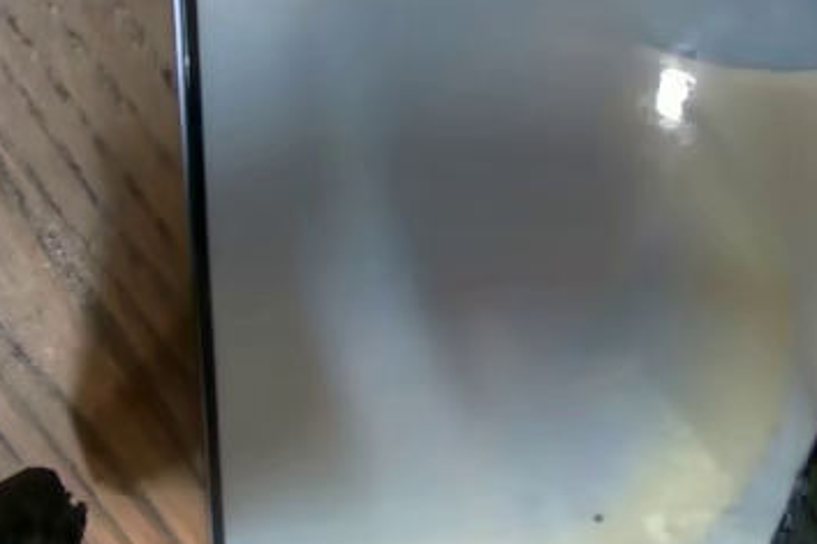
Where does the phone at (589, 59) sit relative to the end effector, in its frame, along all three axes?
right by 1.5 cm, then up by 5.7 cm, then forward by 0.0 cm

